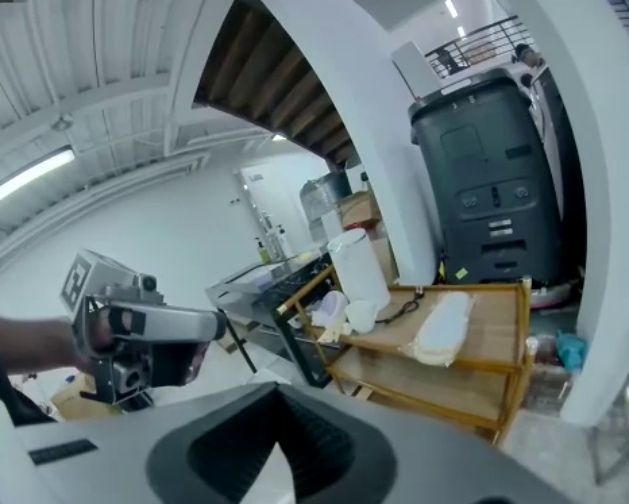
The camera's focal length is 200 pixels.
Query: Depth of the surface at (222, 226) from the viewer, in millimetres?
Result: 3185 mm
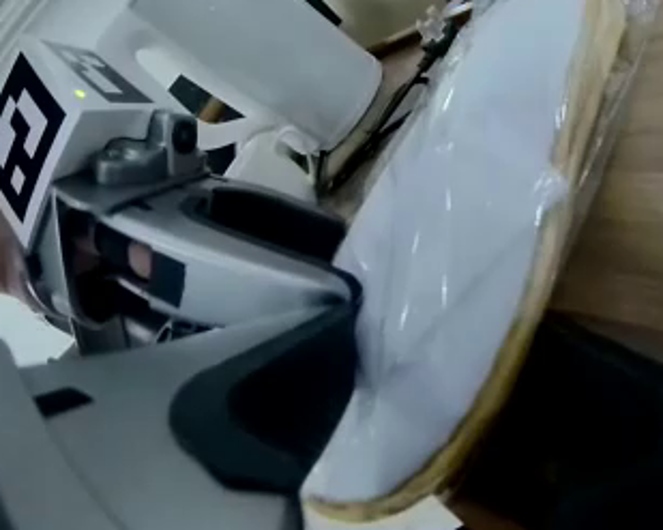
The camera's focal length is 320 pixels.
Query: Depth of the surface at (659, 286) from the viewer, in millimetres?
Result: 69 mm
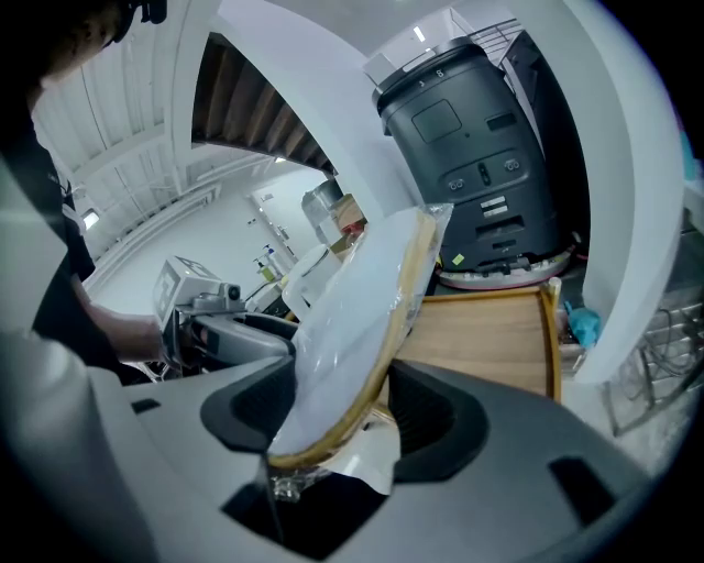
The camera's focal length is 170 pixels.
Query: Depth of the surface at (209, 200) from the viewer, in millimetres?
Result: 2369 mm
